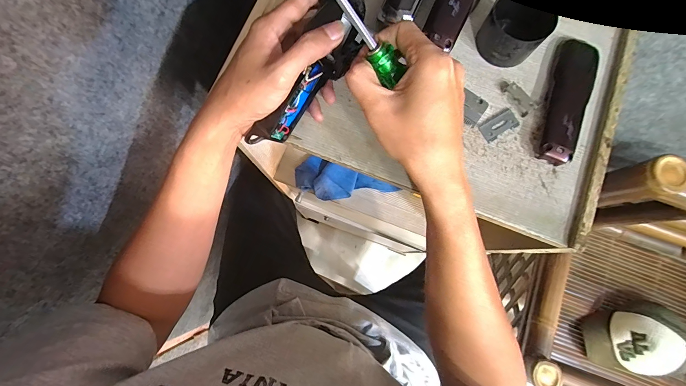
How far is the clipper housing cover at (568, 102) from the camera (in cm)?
32.7
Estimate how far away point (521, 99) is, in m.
0.324
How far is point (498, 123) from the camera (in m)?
0.323
